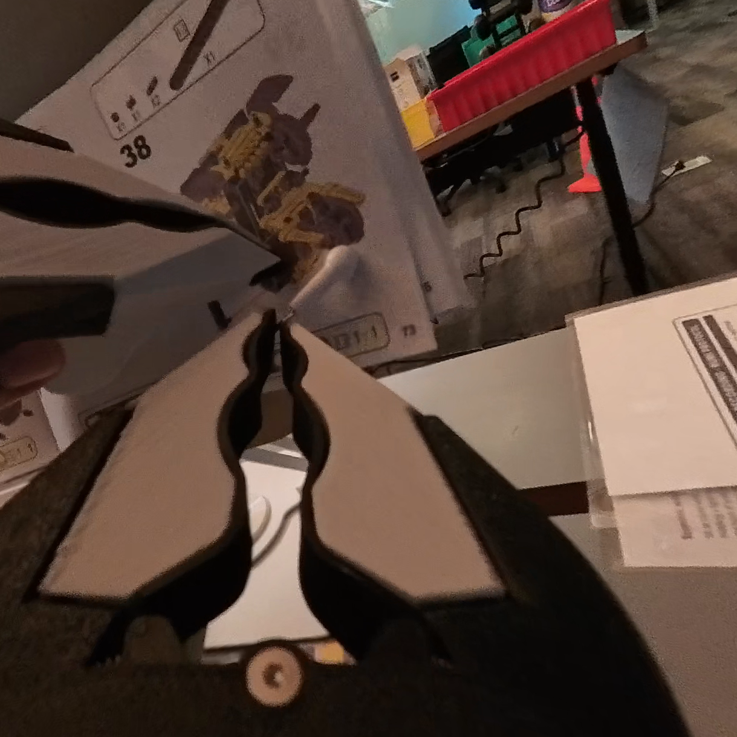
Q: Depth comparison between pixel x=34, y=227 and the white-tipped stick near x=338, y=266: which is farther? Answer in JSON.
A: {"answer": "white-tipped stick near x=338, y=266"}
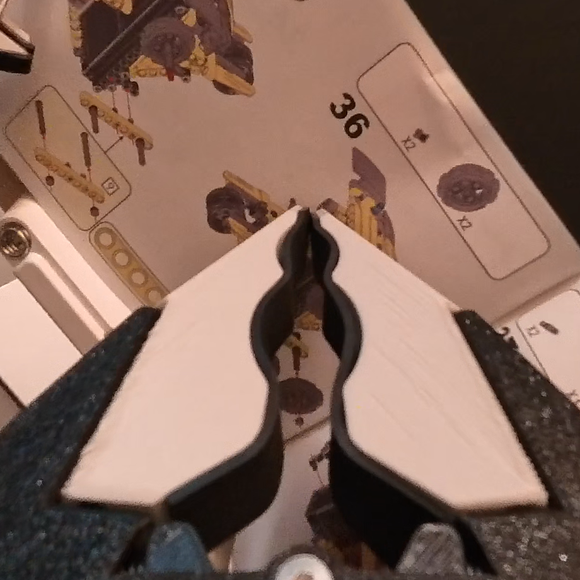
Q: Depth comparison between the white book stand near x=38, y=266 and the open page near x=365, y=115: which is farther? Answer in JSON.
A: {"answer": "white book stand"}
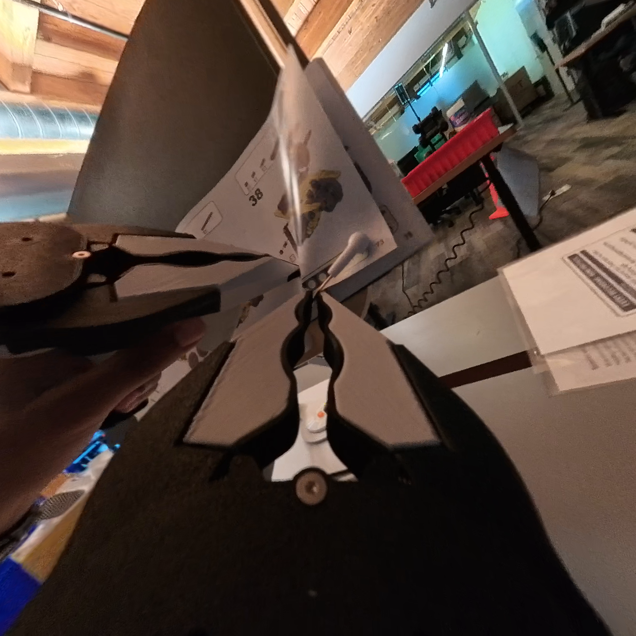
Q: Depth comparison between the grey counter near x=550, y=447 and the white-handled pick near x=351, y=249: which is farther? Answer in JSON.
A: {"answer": "grey counter"}
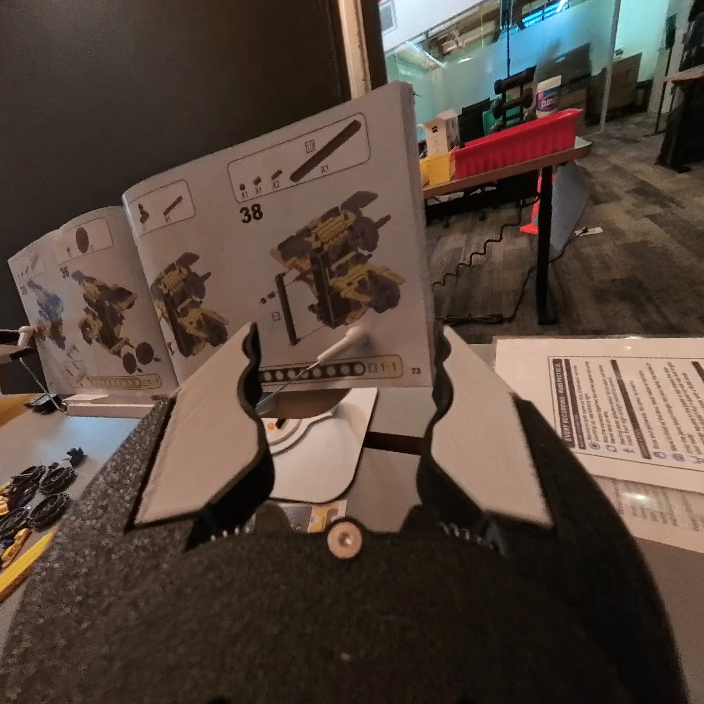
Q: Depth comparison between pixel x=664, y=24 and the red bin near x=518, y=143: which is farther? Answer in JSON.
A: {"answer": "pixel x=664, y=24"}
